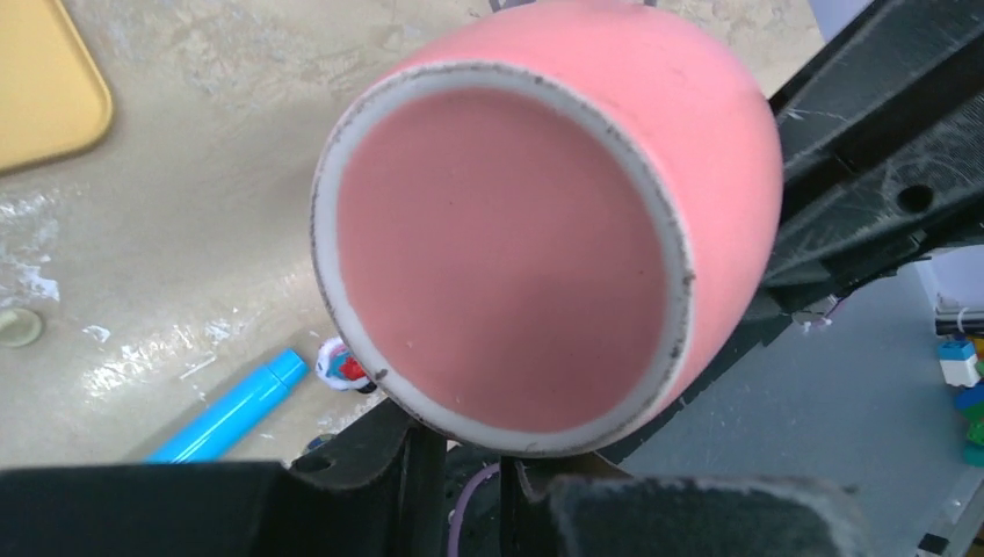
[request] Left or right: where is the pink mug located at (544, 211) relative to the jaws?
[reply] right
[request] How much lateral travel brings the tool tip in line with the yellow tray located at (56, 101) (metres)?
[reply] left by 0.291 metres
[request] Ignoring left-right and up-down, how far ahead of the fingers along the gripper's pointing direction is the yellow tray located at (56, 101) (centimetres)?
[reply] 23.3 centimetres
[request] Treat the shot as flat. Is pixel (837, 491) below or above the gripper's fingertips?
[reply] below
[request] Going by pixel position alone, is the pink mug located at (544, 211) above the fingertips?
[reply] yes
